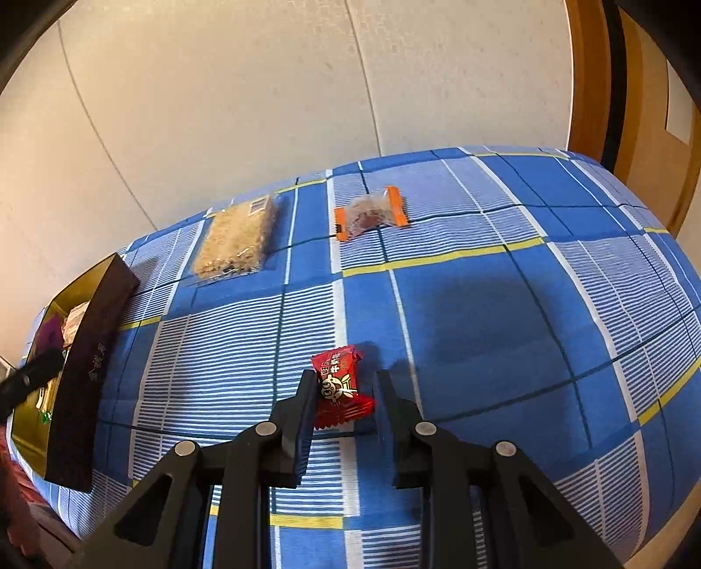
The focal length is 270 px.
Along the camera's viewing axis, pixel (x=259, y=255) is 21.2cm out.
The camera is separated from pixel (x=516, y=409) by 11.0cm.
Pixel (x=301, y=205) appears at a camera distance of 26.5cm.
Between pixel (x=259, y=255) and pixel (x=320, y=133), the distance is 20.9cm.
Between pixel (x=407, y=433) and pixel (x=465, y=259), the greater distance from the camera belongs to pixel (x=465, y=259).
